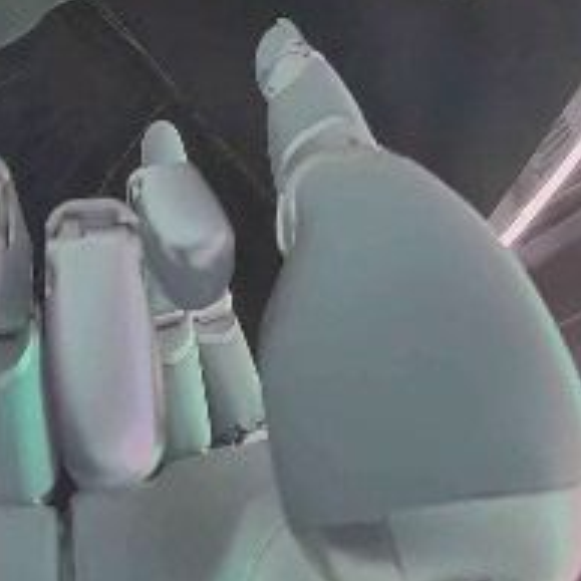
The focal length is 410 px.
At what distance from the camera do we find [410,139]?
43.73 inches

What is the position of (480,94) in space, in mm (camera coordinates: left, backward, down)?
(-577, -1077, -452)

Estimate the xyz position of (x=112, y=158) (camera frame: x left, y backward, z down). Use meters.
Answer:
(0.372, -0.776, -0.213)

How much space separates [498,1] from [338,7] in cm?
49.1

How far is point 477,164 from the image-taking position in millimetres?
1191

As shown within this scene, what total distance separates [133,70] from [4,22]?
0.626 meters

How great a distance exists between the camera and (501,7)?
95.3 centimetres

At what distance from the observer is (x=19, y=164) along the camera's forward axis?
24.40 inches

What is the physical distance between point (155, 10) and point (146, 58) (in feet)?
0.317

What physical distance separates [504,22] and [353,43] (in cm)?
47.9

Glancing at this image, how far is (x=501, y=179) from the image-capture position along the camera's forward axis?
4.045 ft

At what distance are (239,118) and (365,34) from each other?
0.376 meters

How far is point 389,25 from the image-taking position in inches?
37.16

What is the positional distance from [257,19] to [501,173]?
88.7 cm

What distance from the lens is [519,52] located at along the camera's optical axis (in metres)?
1.028

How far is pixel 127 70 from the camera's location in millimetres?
813

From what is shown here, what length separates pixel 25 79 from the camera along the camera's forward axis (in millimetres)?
628

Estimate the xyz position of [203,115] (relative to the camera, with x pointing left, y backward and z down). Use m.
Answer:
(0.220, -0.961, -0.348)
